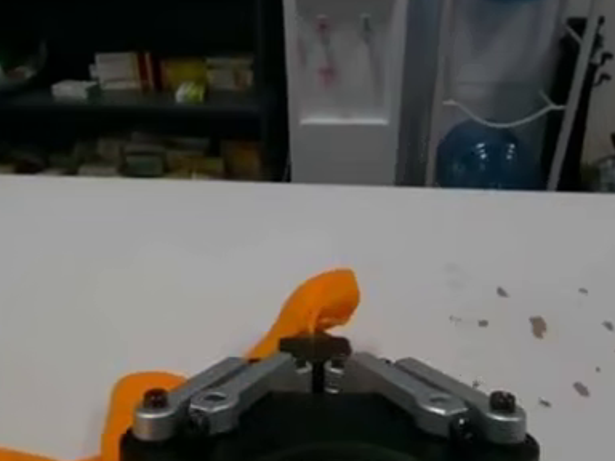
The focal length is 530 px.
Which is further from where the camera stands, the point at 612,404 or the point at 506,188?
the point at 506,188

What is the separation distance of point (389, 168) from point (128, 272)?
1.178 m

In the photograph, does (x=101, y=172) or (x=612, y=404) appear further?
(x=101, y=172)

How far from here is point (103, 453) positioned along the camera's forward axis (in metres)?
0.232

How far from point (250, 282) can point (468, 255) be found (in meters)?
0.144

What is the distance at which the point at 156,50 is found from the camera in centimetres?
170.3

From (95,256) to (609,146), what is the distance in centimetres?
173.2

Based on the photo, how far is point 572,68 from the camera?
143.6 cm

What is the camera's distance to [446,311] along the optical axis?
1.013 ft

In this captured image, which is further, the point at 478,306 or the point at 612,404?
the point at 478,306

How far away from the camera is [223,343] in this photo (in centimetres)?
29.1

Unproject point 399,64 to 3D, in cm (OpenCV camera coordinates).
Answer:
(22.3, -40.5, 130.0)

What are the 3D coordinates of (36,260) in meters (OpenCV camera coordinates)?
(-0.189, 0.021, 0.359)

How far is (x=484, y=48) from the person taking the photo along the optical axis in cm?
157.9

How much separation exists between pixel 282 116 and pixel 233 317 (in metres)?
1.387

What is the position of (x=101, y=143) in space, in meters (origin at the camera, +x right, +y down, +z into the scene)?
(-0.719, -0.303, 1.811)

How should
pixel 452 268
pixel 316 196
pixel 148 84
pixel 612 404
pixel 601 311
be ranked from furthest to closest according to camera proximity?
pixel 148 84 > pixel 316 196 > pixel 452 268 > pixel 601 311 > pixel 612 404

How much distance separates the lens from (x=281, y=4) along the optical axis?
1.551 m

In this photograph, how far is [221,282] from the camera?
33.5cm

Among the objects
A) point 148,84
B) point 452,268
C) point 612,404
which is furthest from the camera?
point 148,84

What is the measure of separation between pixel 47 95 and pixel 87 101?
16.7 cm

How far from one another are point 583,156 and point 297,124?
944mm

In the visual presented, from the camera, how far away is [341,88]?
1363mm
